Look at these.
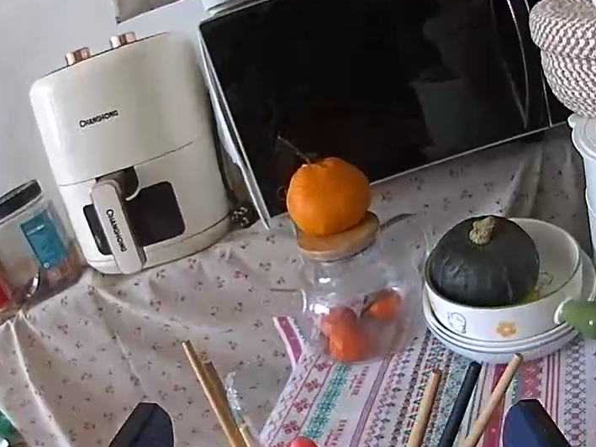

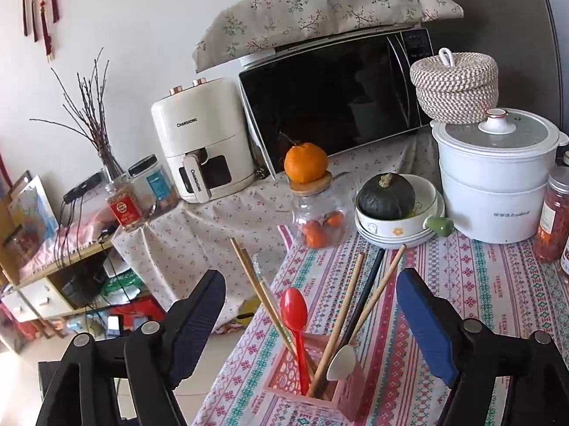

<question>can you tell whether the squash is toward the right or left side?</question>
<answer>Right.</answer>
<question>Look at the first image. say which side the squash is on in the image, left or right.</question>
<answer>Right.</answer>
